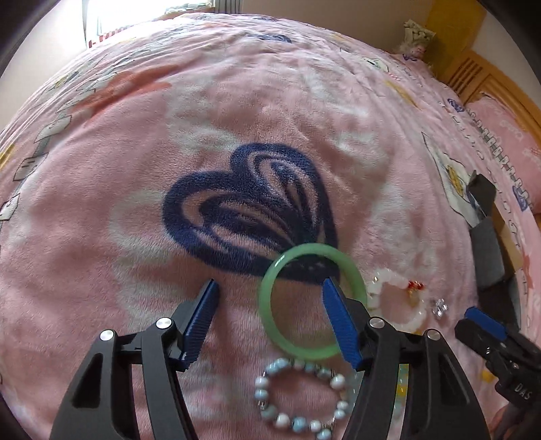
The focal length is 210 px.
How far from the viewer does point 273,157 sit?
153mm

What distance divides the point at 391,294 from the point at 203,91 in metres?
0.259

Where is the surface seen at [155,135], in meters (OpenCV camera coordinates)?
(-0.096, -0.082, 0.141)

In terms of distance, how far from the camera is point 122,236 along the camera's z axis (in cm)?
10.8

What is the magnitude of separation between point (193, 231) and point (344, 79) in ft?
1.166

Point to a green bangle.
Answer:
(313,300)

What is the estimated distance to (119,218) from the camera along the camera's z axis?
0.364ft

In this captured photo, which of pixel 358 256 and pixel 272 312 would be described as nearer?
pixel 272 312

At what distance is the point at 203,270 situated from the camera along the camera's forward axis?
0.372 feet

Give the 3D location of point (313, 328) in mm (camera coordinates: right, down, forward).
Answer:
(27, 58, 115)

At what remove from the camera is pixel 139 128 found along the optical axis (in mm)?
142

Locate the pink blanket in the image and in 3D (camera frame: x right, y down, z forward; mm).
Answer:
[237,112], at (-30, -113, 169)

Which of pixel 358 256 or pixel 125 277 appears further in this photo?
pixel 358 256

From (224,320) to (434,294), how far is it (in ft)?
0.582

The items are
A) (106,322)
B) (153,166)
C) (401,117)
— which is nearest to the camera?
(106,322)

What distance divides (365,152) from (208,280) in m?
0.180

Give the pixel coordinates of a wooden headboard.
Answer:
[473,74]

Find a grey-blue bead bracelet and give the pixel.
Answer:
(301,393)

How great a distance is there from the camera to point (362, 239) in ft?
0.485

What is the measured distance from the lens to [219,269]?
116mm

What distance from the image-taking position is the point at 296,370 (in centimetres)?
10.2
